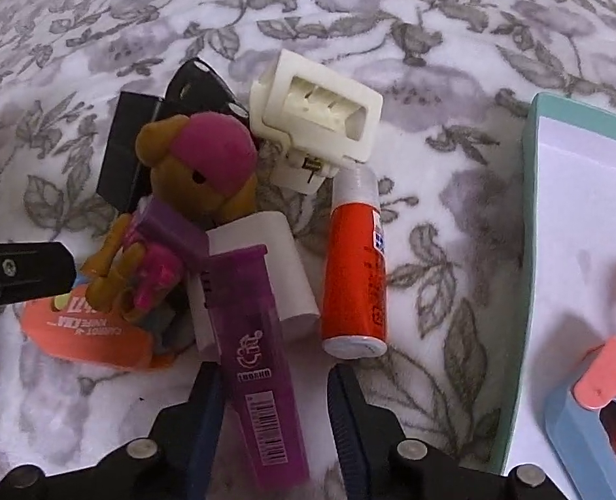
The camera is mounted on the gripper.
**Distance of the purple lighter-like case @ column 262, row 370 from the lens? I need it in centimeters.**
About 11.0 cm from the camera.

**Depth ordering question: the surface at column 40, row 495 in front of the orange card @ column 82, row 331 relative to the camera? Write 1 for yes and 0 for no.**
1

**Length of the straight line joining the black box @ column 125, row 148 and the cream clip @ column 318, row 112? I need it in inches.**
That's roughly 3.2 in.

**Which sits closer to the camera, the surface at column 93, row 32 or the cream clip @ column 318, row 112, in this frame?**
The closer one is the cream clip @ column 318, row 112.

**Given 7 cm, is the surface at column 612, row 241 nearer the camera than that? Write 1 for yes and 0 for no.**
0

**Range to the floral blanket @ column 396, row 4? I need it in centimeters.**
Close to 22.6 cm.

